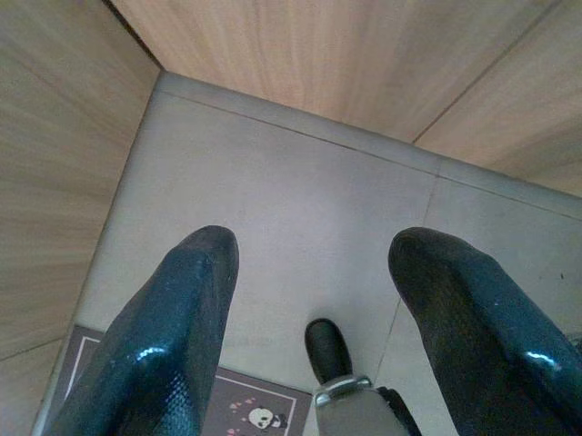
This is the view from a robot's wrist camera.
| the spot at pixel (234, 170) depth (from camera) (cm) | 69.7 |
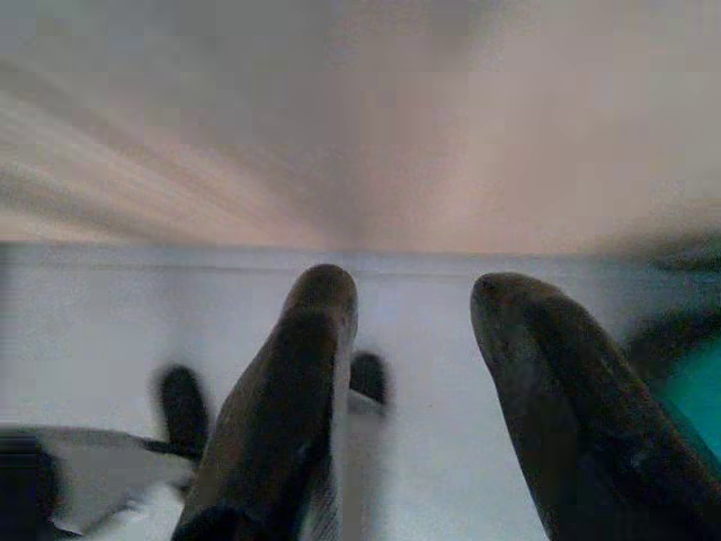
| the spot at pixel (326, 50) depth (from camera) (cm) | 12.7 |
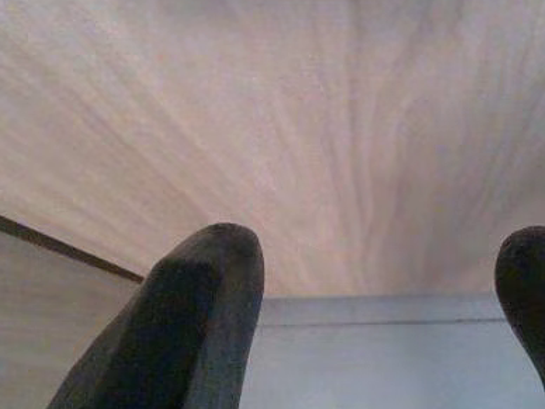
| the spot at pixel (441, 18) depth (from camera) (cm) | 14.4 |
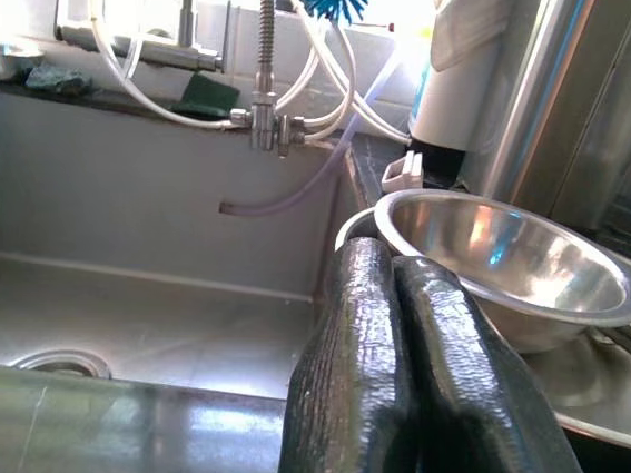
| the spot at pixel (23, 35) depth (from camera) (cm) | 54.7 |
